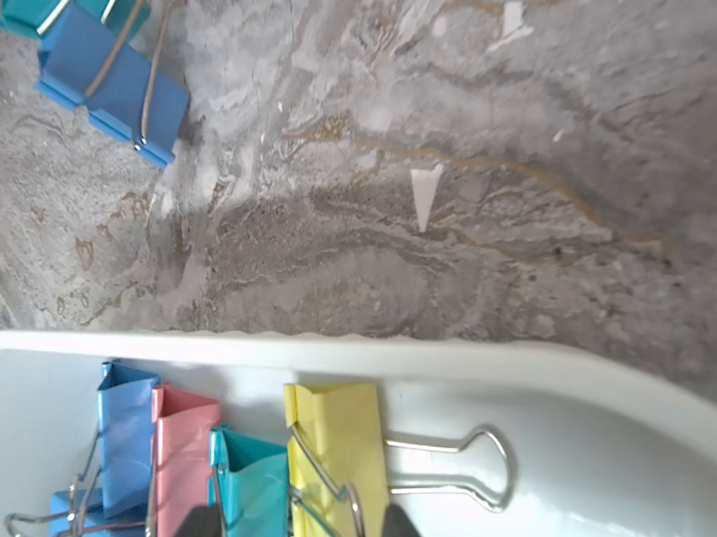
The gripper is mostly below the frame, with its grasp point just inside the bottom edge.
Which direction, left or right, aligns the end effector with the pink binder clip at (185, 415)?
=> Left
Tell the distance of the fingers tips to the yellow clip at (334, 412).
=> 2 inches
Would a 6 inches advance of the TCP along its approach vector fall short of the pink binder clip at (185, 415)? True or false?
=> False
